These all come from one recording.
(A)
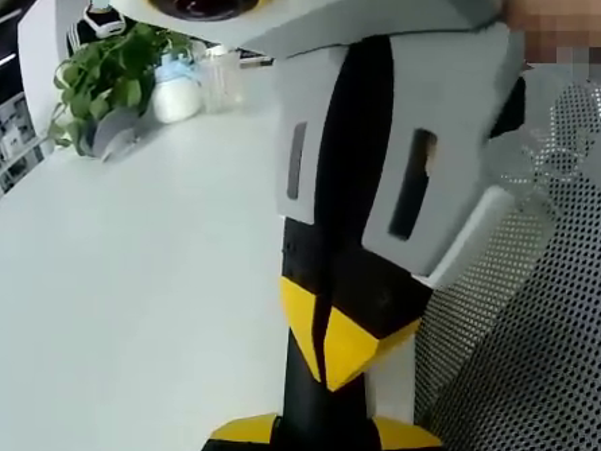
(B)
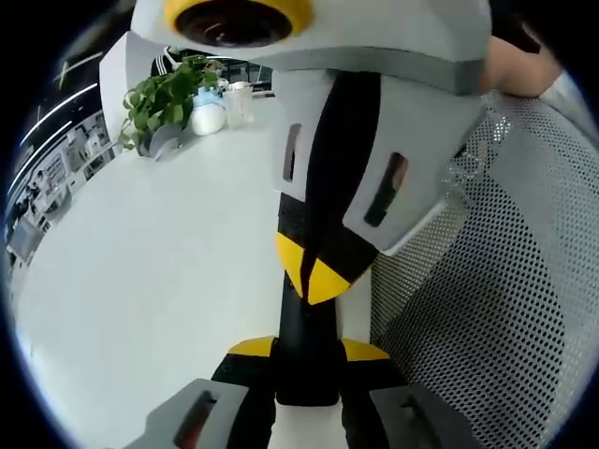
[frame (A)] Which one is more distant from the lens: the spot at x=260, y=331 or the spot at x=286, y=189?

I'd go with the spot at x=260, y=331.

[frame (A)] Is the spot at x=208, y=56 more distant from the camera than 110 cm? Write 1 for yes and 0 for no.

0

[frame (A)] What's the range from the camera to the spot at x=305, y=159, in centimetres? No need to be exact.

About 10 cm.

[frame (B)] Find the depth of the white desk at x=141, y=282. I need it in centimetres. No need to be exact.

15 cm.

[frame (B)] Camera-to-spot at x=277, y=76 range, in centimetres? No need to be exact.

Roughly 7 cm.

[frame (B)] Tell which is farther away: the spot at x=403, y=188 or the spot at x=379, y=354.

The spot at x=379, y=354, it's more distant.

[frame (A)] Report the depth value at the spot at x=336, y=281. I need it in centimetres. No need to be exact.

Looks like 10 cm.

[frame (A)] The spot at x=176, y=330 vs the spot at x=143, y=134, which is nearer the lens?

The spot at x=176, y=330 is nearer the lens.

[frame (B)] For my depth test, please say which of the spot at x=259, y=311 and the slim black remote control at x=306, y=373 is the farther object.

The spot at x=259, y=311 sits farther back.

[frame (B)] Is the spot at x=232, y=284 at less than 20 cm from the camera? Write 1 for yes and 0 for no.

1

